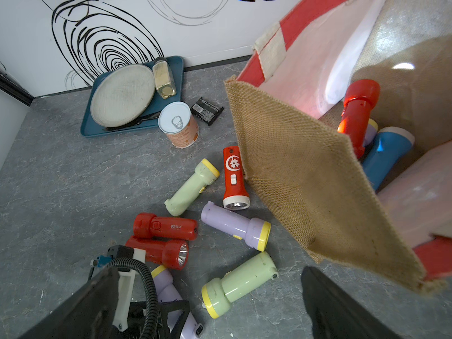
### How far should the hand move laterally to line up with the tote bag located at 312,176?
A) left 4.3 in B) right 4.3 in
B

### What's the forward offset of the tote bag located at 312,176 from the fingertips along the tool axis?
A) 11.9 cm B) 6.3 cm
A

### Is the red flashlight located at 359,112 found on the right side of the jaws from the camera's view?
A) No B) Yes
B

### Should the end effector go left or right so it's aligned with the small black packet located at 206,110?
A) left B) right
A

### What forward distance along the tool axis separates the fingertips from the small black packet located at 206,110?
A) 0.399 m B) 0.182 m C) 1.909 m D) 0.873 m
A

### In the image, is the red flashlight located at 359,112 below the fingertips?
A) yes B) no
B

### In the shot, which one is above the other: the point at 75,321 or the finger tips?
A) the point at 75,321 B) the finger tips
B

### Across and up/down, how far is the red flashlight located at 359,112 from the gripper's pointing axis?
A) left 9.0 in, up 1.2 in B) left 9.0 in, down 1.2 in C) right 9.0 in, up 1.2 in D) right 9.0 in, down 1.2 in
C

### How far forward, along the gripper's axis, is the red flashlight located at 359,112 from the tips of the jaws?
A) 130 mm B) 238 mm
B

